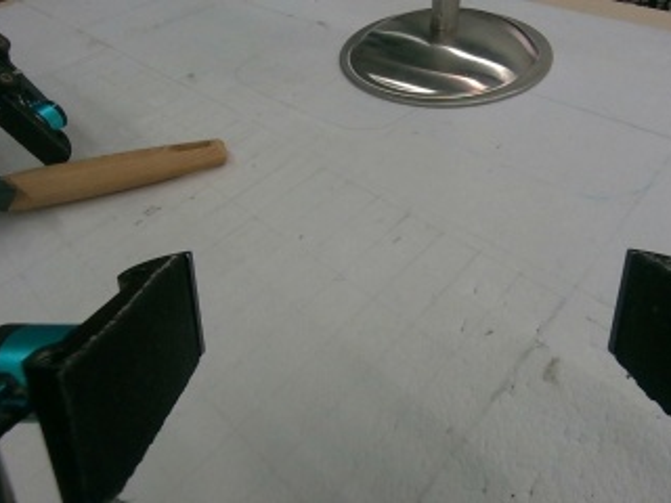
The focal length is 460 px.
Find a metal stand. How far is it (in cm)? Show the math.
Location: (443, 57)
Edges: (342, 53), (550, 53)
Size in pixels = 550 - 342 = 208 px
Physical size: about 14.2 cm
Distance from the camera = focal length * physical size / size in pixels = 460 * 14.2 / 208 = 31.4 cm
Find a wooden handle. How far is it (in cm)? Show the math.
Location: (57, 183)
Edges: (112, 155), (119, 190)
Size in pixels = sqrt((119 - 112)^2 + (190 - 155)^2) = 36 px
Physical size: about 1.9 cm
Distance from the camera = focal length * physical size / size in pixels = 460 * 1.9 / 36 = 24.3 cm
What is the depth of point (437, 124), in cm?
26.5
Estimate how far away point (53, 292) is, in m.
0.20
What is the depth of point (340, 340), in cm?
17.5
